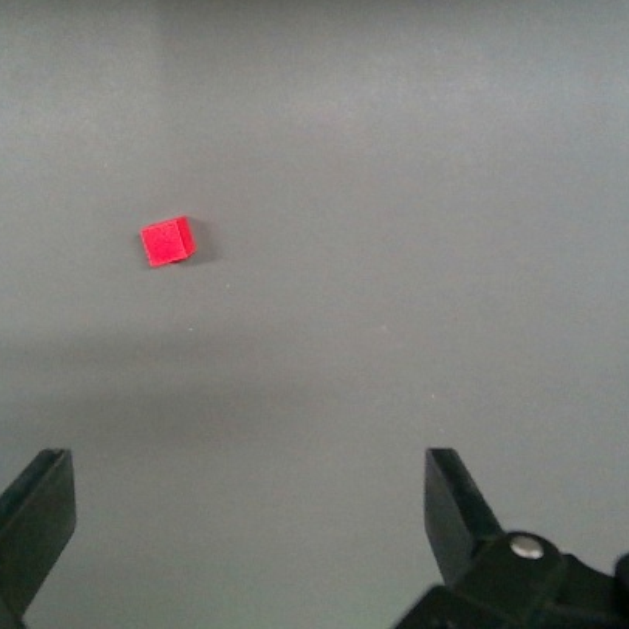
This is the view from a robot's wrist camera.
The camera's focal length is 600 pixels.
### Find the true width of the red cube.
Looks like 4.3 cm.

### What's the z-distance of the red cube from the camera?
Close to 55.2 cm.

